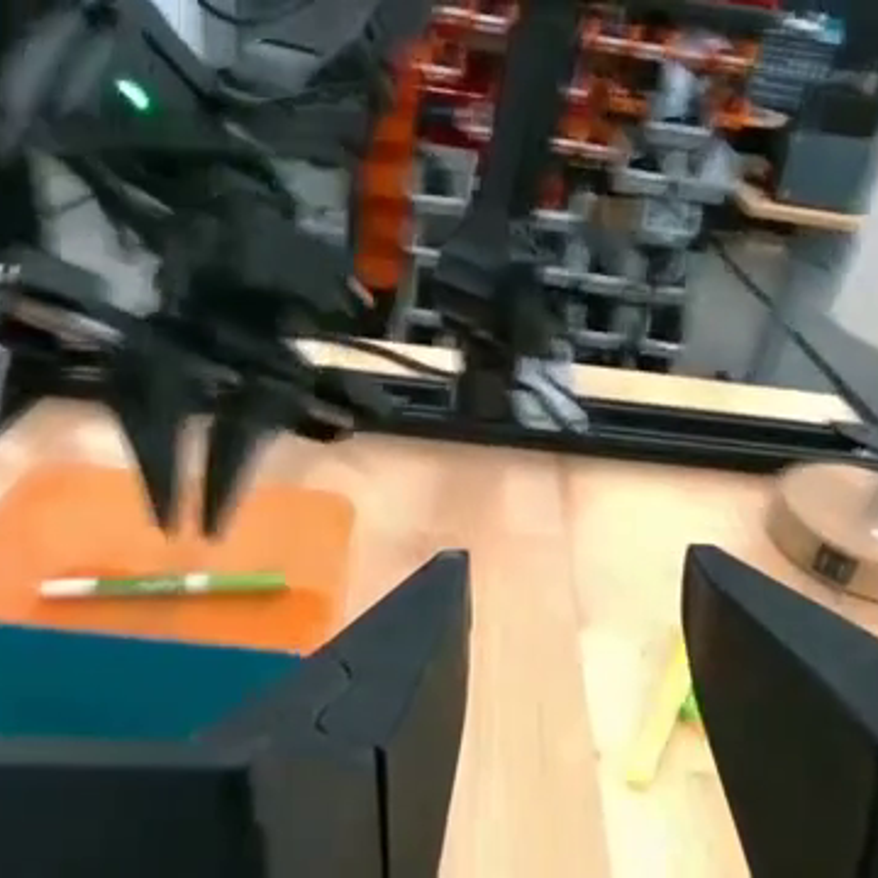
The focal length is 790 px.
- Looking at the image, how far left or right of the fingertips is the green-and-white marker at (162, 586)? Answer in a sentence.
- Measured sideways from the fingers, the position of the green-and-white marker at (162, 586) is 20.0 centimetres to the left.
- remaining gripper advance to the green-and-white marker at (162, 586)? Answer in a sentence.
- The remaining forward travel before the fingers are even with the green-and-white marker at (162, 586) is 29.2 centimetres.
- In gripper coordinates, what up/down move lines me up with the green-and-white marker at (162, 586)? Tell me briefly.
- Move 17.8 centimetres down.
